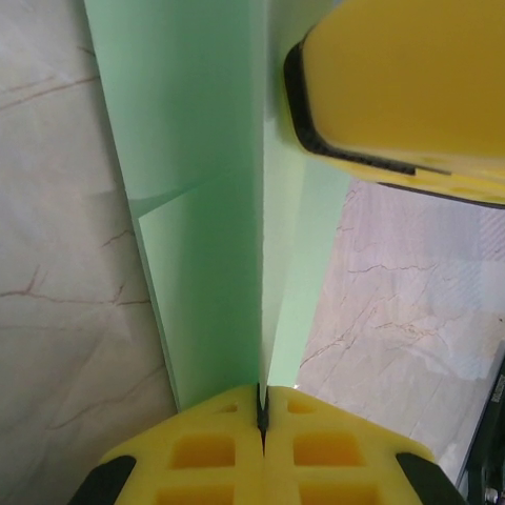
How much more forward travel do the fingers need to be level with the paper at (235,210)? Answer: 17 mm.
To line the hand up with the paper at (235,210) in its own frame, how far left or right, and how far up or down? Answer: 6 mm left, 41 mm up.
